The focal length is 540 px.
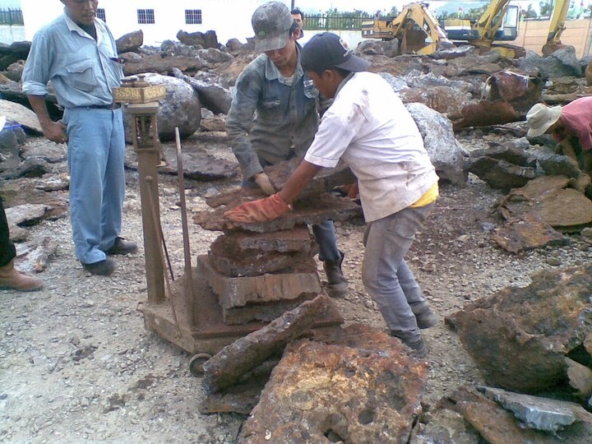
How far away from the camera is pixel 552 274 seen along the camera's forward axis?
3236 millimetres

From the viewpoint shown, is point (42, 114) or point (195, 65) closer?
point (42, 114)

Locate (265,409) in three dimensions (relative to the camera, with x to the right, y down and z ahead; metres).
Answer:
(-0.13, 0.82, 2.34)

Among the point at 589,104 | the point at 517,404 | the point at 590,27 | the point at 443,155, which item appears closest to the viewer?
the point at 517,404

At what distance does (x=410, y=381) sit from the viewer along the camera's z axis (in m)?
2.41

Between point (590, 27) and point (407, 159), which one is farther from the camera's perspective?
point (590, 27)

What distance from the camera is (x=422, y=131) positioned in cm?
625

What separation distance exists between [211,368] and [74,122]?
92.2 inches

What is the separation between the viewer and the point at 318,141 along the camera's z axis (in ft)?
8.71

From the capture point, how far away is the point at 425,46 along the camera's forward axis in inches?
799

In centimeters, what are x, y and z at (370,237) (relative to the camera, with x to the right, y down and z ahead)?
(41, 8, 300)

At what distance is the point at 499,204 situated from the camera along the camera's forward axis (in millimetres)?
5438

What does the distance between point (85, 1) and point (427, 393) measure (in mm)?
3470

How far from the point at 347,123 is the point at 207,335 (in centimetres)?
139

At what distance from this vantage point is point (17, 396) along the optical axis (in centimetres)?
288

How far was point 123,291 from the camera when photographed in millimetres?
4020

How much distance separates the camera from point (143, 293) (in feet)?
13.1

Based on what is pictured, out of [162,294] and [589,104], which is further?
[589,104]

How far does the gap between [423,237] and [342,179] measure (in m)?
2.10

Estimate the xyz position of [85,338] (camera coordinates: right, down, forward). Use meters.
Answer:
(-1.33, 0.74, 3.42)

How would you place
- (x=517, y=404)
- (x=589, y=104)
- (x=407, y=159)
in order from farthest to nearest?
(x=589, y=104)
(x=407, y=159)
(x=517, y=404)

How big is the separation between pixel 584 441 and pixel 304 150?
7.61 ft

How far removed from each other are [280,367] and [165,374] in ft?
2.84
